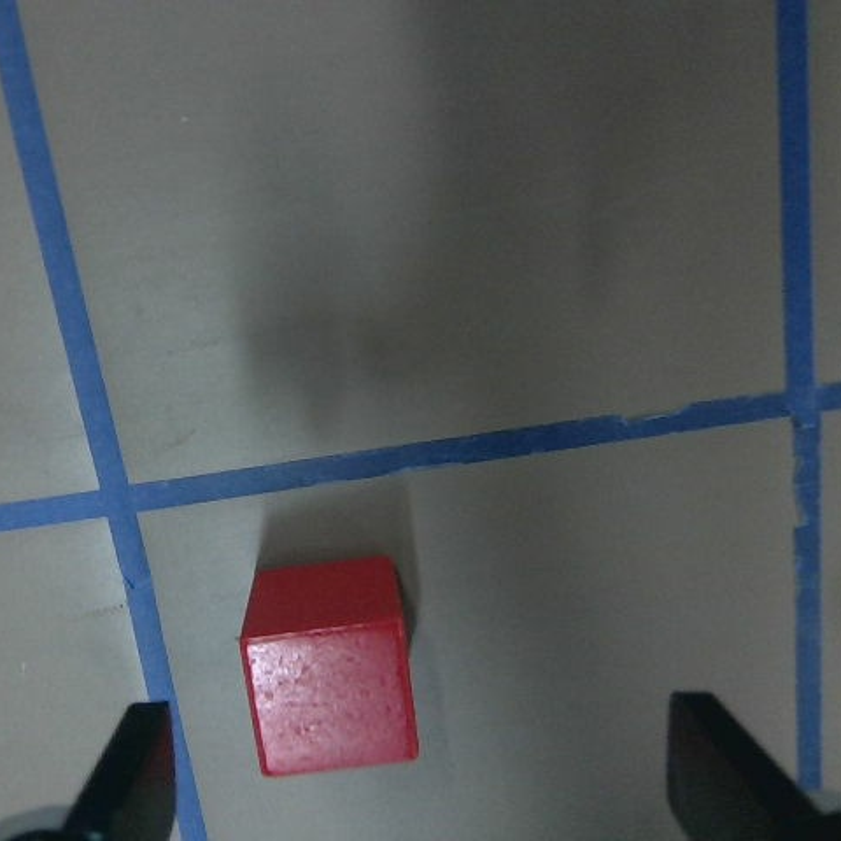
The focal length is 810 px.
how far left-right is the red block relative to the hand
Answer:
20 millimeters to the left
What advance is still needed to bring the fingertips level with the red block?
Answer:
62 millimeters
